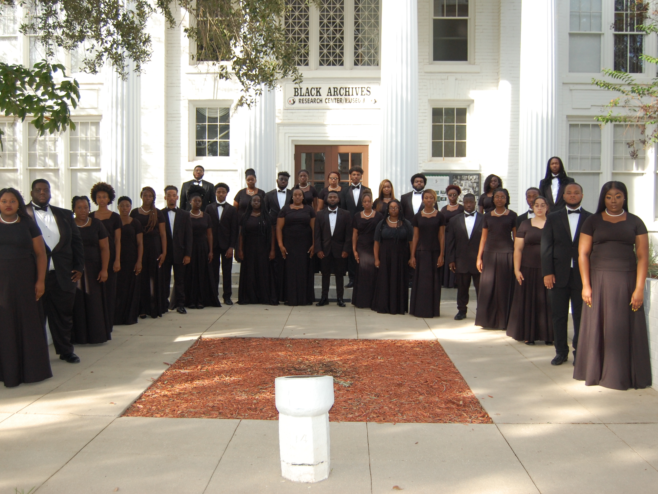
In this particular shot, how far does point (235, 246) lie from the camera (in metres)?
11.3

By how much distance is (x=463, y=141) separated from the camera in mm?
15700

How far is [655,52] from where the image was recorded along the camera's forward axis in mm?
15399

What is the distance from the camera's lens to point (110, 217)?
28.3 feet

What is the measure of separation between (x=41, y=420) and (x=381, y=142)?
9390mm

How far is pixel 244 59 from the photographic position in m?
8.34

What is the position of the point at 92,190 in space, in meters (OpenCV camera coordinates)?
(-3.32, -0.79, 8.61)

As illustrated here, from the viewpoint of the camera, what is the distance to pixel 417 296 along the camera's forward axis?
10106mm

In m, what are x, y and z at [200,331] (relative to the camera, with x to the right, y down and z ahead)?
(-1.85, 1.21, 8.85)

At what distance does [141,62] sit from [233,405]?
35.1 ft

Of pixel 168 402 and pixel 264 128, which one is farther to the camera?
pixel 264 128

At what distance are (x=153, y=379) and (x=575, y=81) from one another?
13100 mm

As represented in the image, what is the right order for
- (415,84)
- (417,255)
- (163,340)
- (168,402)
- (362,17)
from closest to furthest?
(168,402) → (163,340) → (417,255) → (415,84) → (362,17)

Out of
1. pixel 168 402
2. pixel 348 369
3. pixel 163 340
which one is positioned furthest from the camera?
pixel 163 340

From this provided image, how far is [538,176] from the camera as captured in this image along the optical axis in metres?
13.3

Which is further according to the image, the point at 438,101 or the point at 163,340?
the point at 438,101

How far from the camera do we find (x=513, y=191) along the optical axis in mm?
15445

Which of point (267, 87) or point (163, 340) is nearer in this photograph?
point (163, 340)

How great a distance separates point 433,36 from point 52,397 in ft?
42.9

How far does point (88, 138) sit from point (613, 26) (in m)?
13.2

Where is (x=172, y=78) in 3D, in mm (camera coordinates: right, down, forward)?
(-3931, -4232, 15468)

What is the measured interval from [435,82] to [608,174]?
483 centimetres

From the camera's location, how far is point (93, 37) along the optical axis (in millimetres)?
8939
